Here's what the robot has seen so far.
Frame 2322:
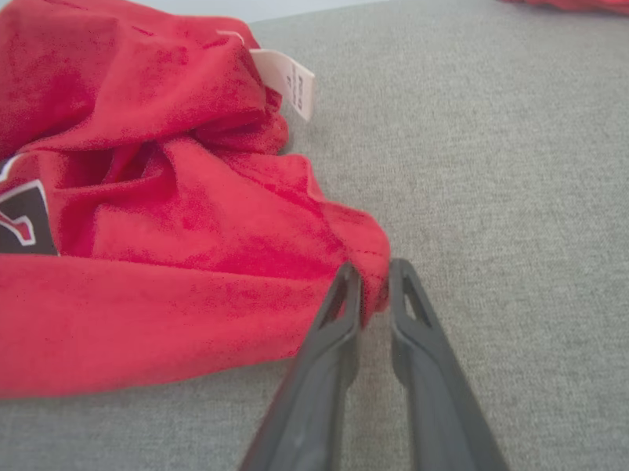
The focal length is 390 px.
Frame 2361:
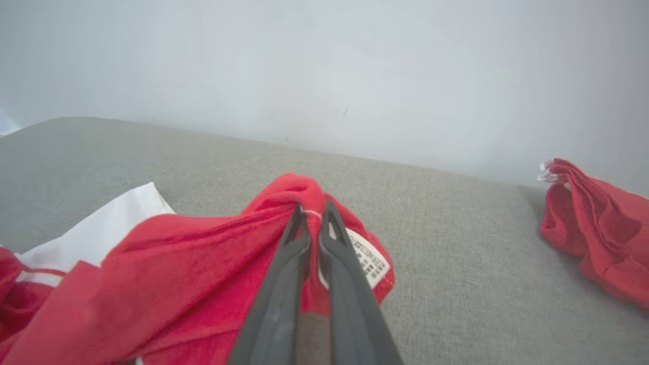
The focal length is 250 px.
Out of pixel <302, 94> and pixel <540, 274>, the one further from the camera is pixel <302, 94>.
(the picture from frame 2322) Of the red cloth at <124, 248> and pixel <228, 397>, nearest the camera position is pixel <228, 397>.
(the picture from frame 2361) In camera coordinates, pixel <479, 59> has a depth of 33.8 centimeters.
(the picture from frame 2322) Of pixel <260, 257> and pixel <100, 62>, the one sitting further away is pixel <100, 62>.
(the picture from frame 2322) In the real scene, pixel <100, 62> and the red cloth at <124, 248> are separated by 8.4 centimeters, point to point.
